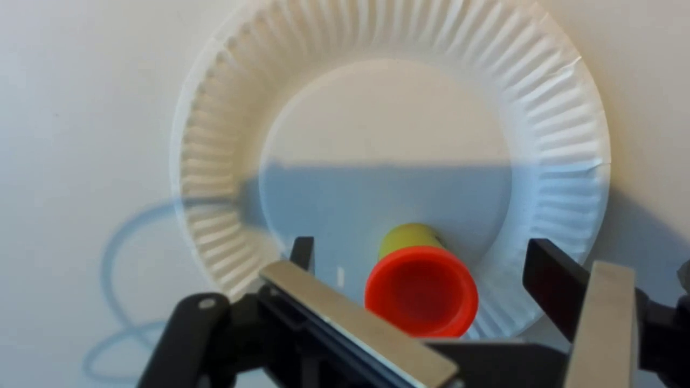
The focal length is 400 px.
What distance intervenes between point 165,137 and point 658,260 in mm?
283

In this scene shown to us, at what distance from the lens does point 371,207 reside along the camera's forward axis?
8.79 inches

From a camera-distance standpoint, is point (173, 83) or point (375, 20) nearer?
point (375, 20)

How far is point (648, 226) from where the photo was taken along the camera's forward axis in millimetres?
213

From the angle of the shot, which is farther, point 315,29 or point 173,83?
point 173,83

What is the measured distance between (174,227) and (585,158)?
23.0 centimetres

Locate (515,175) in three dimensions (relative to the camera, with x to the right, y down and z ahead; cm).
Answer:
(8.9, -1.1, 21.0)

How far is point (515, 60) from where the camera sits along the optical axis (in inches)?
7.33

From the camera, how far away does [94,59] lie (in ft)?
0.695

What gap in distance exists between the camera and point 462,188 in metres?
0.215

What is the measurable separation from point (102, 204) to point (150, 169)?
1.65 inches

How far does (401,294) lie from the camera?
182mm

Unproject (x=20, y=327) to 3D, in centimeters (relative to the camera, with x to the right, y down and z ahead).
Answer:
(-23.2, 9.4, 28.2)

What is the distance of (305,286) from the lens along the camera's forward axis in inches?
4.15

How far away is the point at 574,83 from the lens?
18.4cm

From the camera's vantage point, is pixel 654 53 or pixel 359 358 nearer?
pixel 359 358

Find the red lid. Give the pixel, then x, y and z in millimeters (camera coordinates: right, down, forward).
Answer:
[421, 296], at (35, 46, 182)

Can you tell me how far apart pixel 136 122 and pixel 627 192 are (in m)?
0.269
